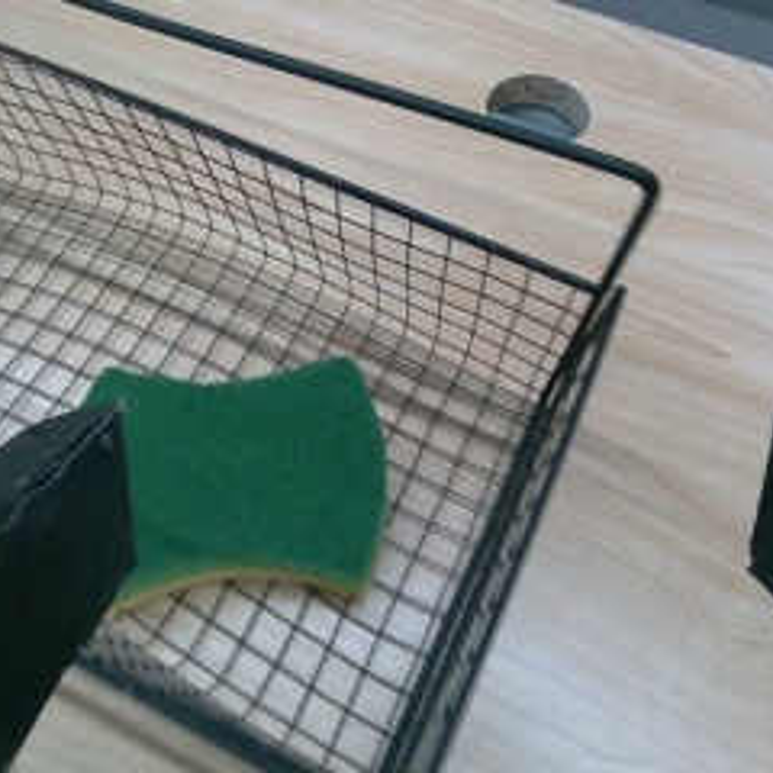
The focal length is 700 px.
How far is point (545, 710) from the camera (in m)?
0.211
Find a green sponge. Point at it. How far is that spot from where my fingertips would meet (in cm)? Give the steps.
Where the fingertips would meet: at (437, 426), depth ≈ 11.2 cm
Green sponge: at (256, 462), depth ≈ 21.6 cm
Ahead = object depth - fingertip depth = 21.6 - 11.2 = 10.4 cm
Right of the fingertips ≈ -4.8 cm
Down from the fingertips ≈ 1.7 cm
Distance = sqrt(ahead^2 + right^2 + down^2) = sqrt(10.4^2 + (-4.8)^2 + 1.7^2) = 11.6 cm
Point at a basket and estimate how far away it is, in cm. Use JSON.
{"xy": [194, 262], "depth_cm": 28.2}
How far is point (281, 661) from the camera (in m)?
0.216
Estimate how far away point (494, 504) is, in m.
0.240
